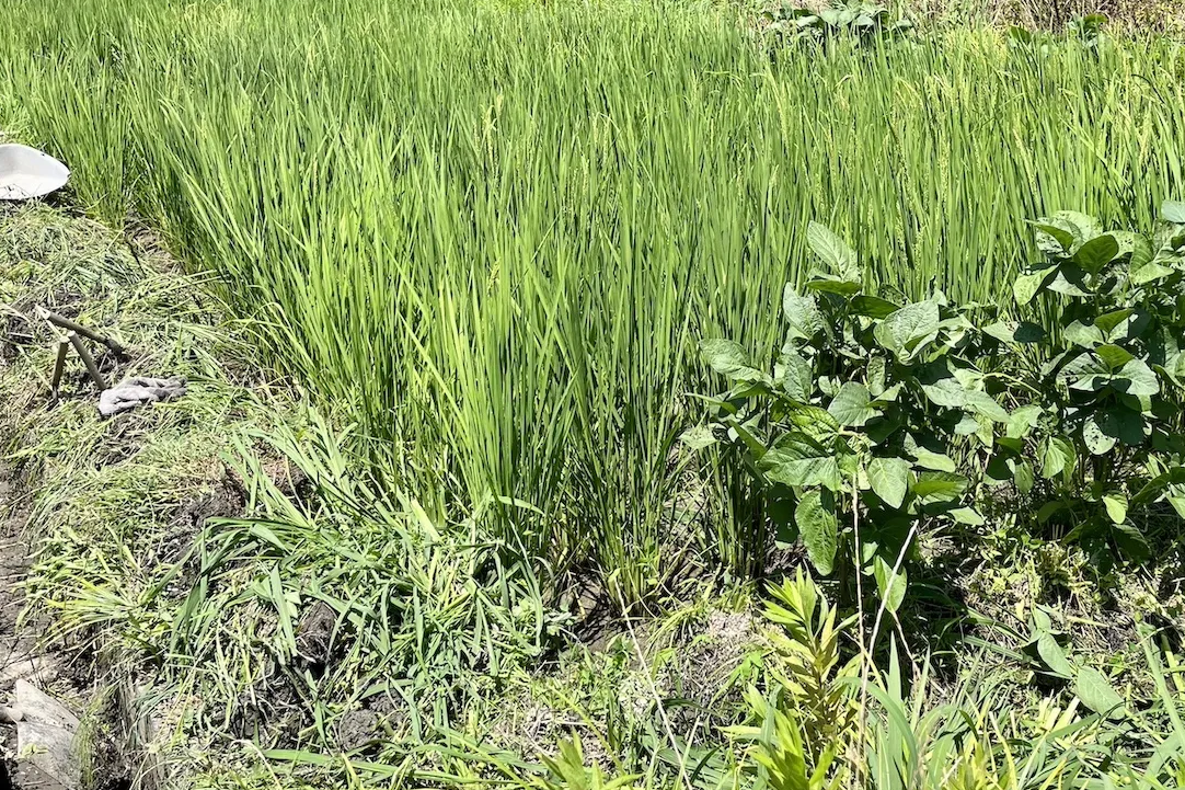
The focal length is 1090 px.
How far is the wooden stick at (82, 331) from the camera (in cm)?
235.5
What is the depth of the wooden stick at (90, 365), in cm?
227.1
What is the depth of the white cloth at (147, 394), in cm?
228.1
